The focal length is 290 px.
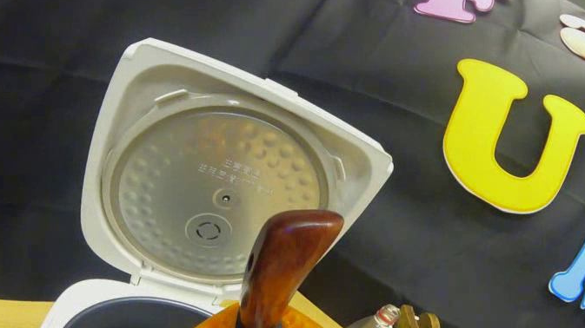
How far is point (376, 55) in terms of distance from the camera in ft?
2.15

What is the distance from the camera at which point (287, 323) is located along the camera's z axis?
10.8cm

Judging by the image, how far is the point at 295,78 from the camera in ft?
2.50

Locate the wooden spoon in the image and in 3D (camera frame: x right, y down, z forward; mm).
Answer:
(281,268), at (-3, 41, 91)

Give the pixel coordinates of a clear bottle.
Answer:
(372, 325)

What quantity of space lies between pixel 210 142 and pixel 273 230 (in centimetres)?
12.1

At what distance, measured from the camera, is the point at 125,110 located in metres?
0.16

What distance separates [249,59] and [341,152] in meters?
0.82

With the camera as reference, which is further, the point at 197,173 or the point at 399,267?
the point at 399,267

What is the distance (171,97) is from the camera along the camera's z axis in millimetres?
169

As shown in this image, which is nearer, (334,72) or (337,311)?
(337,311)

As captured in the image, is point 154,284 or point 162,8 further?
point 162,8

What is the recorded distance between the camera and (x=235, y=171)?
20.6 centimetres

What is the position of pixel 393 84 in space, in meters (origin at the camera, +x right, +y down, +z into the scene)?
(0.245, -0.217, 0.618)

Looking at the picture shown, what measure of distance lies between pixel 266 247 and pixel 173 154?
0.13 m

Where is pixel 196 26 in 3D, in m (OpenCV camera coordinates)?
(-0.292, -0.522, 0.778)

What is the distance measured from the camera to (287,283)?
3.70 inches

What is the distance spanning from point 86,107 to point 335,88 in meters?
0.70

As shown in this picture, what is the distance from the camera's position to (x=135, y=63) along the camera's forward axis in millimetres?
142
